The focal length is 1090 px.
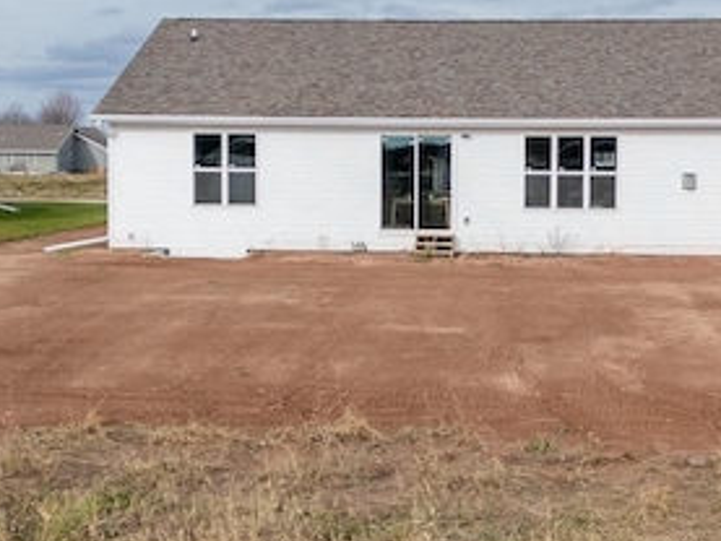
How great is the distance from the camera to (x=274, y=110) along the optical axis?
2216 cm

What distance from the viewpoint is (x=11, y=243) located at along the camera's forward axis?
25514 mm

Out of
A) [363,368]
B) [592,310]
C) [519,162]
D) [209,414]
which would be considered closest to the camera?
[209,414]

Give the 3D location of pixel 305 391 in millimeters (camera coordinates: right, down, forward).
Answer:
(-490, 1112, 10248)

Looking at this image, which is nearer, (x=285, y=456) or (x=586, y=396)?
(x=285, y=456)

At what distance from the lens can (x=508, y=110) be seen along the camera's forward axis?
21.8 meters

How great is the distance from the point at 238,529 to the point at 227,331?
25.2 feet

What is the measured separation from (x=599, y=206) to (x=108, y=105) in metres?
10.1

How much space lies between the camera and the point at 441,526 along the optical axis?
588 cm

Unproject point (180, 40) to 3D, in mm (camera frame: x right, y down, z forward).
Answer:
(-4062, -5258, 25075)

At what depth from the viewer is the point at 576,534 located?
5541mm

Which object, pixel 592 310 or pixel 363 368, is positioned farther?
pixel 592 310

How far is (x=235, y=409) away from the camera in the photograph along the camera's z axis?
963 centimetres

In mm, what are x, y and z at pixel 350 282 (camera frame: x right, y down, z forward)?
(-149, 181, 17669)

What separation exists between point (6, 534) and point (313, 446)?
9.35ft

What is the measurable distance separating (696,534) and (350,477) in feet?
7.88

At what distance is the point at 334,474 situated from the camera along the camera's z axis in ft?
24.1

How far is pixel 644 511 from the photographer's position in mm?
6210

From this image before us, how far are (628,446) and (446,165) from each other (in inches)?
556

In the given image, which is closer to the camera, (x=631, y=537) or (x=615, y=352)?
(x=631, y=537)

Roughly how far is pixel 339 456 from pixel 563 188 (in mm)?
14737

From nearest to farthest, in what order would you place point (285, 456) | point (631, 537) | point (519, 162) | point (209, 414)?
point (631, 537) < point (285, 456) < point (209, 414) < point (519, 162)

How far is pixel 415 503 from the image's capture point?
646 centimetres
